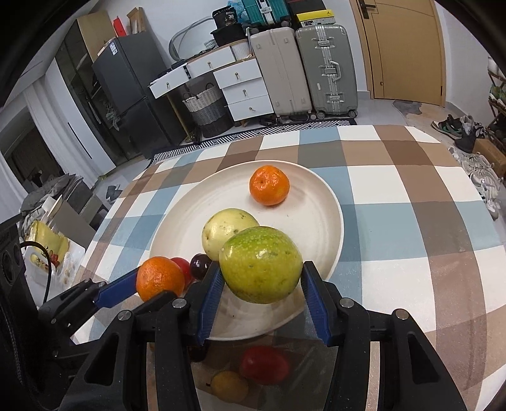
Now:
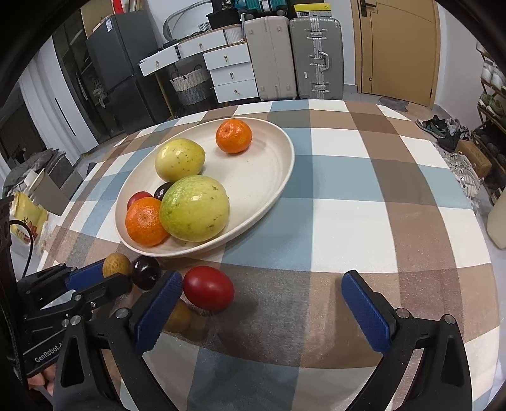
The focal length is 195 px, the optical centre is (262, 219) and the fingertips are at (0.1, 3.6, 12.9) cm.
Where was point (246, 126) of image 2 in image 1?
[283, 176]
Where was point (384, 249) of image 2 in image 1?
[426, 310]
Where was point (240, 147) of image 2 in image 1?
[278, 199]
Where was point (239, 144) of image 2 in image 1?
[277, 197]
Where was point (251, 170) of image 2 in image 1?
[294, 227]
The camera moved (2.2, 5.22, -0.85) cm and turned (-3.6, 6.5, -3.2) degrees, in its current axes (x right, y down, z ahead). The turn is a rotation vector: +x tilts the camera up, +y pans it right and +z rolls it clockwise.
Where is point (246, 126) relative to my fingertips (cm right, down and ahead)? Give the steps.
Same point in image 1: (283, 176)
Lens distortion: too large to triangulate
Depth ≈ 22.0 cm
Right of the camera ≈ -1.9 cm
Down from the camera ≈ -11.4 cm
Offset = (right, down, depth) - fingertips = (-1.9, -11.4, 22.0) - (0.1, 3.6, 12.9) = (-2.0, -15.0, 9.1) cm
Between the fingers? no
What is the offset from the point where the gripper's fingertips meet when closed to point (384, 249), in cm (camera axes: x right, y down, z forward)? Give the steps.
Same point in image 1: (426, 310)
Lens distortion: too large to triangulate
Depth ≈ 13.6 cm
Right of the camera ≈ 10.0 cm
Down from the camera ≈ 2.5 cm
Offset = (right, down, depth) - fingertips = (10.0, 2.5, 13.6) - (0.1, 3.6, 12.9) = (9.9, -1.1, 0.7) cm
Between the fingers? no
